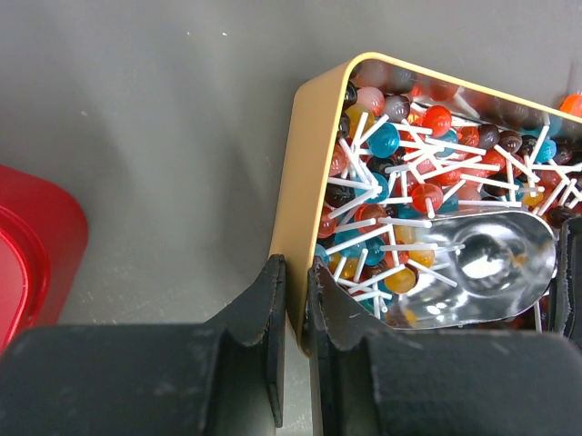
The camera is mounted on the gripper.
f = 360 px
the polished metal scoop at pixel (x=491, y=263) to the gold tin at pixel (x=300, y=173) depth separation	3.8cm
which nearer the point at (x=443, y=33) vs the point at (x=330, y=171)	The point at (x=330, y=171)
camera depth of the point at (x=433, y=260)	18.1cm
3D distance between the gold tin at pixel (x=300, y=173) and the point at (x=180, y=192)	5.7cm
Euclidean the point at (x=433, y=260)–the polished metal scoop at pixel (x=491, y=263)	3.3cm
